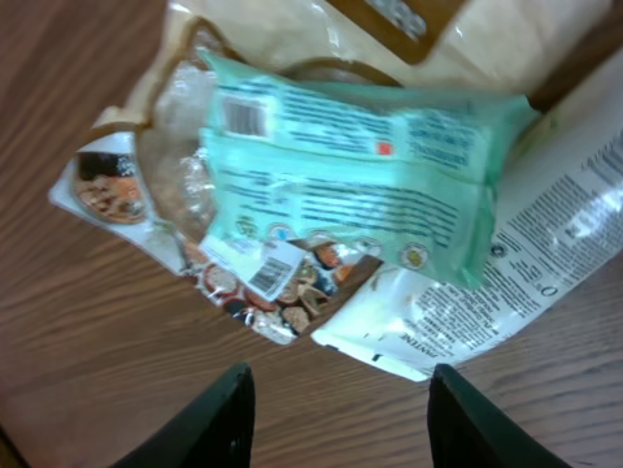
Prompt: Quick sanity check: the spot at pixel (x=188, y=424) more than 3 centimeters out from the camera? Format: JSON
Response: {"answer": true}

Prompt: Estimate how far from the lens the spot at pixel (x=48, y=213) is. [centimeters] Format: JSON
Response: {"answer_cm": 29.8}

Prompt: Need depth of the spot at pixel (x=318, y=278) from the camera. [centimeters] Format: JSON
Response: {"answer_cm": 22.2}

